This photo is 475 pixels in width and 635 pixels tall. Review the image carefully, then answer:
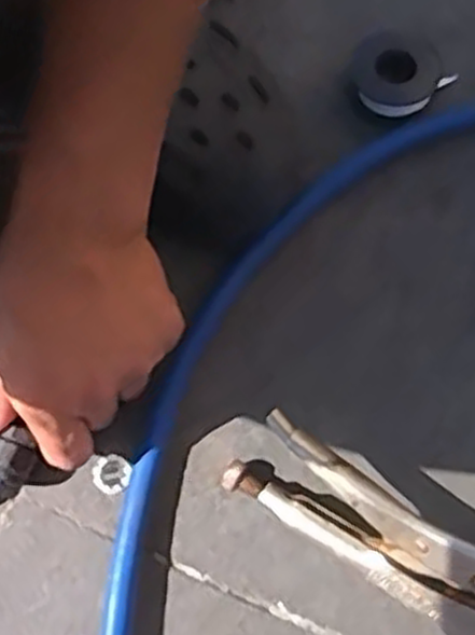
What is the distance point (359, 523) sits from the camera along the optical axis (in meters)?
0.433

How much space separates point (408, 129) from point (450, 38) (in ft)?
0.251

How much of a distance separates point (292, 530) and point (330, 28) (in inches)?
12.74

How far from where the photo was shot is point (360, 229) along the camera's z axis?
0.504 metres

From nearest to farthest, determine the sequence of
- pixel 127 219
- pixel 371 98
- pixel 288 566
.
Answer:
pixel 127 219 → pixel 288 566 → pixel 371 98

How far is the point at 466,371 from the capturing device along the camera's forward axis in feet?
1.550

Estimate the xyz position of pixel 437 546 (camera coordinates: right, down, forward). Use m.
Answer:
(0.098, 0.111, 0.415)

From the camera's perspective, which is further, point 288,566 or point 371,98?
point 371,98

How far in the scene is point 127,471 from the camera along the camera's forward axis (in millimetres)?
457

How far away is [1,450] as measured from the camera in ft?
1.445

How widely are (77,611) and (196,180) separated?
23.1 centimetres

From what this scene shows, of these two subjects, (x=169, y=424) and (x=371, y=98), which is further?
(x=371, y=98)

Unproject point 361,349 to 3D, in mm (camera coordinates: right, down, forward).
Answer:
(71, 18, 478)

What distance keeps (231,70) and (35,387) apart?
0.710ft

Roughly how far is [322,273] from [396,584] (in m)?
0.177

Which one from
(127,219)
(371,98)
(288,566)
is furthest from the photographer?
(371,98)

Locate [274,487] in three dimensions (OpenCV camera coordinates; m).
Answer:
(0.020, 0.088, 0.443)

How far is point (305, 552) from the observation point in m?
0.446

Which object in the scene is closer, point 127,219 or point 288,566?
point 127,219

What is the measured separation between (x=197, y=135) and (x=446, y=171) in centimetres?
16.5

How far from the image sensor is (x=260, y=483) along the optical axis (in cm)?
44.5

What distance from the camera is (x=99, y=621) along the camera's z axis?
438 mm

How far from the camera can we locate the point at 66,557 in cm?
45.1
